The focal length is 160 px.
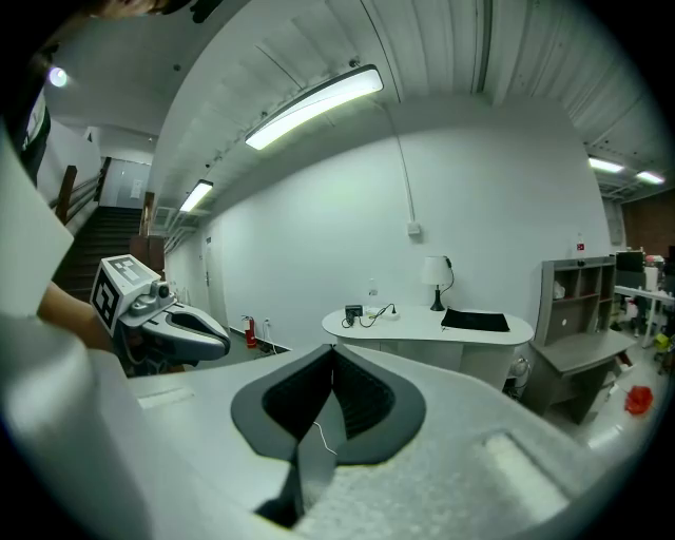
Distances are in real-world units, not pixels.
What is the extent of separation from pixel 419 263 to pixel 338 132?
1507mm

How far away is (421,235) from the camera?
107.5cm

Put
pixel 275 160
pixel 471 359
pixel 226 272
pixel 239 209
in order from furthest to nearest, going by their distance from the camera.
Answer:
1. pixel 226 272
2. pixel 239 209
3. pixel 275 160
4. pixel 471 359

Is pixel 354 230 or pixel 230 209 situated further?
pixel 230 209

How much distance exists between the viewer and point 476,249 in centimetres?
89.2

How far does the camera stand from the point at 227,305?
2.56 m

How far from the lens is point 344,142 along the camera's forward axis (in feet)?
4.37

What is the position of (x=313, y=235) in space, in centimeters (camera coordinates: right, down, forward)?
(-21.8, -30.7, 153.4)

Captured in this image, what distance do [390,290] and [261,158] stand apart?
235.4cm

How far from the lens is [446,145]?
91.2 cm

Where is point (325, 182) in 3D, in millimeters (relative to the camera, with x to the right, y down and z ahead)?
(-104, -819, 1447)

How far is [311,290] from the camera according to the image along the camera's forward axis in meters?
1.58

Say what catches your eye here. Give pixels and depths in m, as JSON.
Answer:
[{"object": "hair dryer", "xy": [353, 314], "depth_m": 0.983}, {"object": "white power strip", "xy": [385, 314], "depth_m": 0.933}, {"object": "lamp", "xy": [436, 272], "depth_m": 0.883}]

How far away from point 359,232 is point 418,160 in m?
0.76

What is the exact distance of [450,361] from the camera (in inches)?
32.62

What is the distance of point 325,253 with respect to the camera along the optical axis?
147.7 centimetres

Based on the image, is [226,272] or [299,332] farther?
[226,272]

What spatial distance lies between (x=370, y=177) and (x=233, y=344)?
284.7 cm
